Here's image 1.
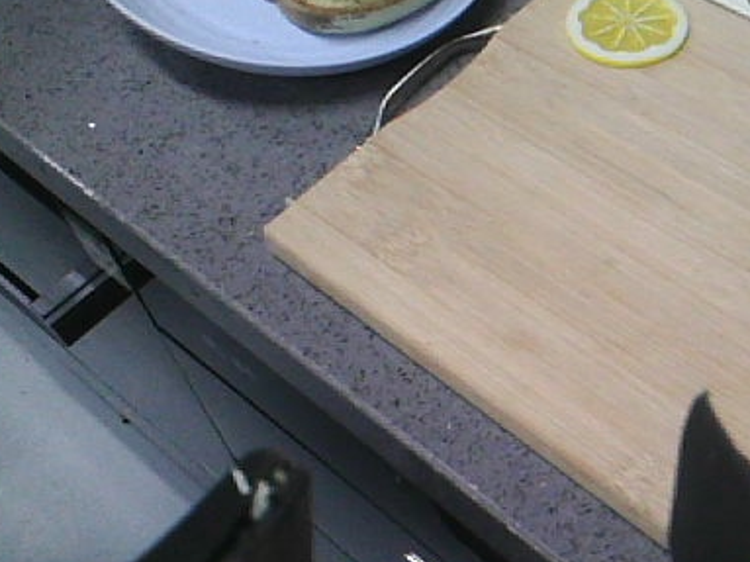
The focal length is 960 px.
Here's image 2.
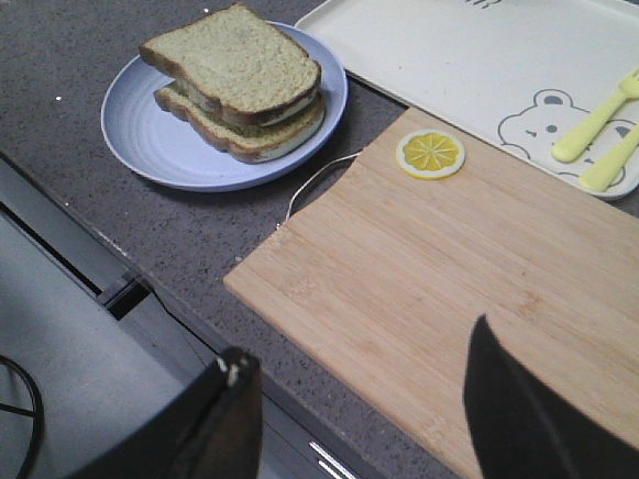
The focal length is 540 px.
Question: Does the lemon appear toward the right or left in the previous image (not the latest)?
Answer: right

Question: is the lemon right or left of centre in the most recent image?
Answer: right

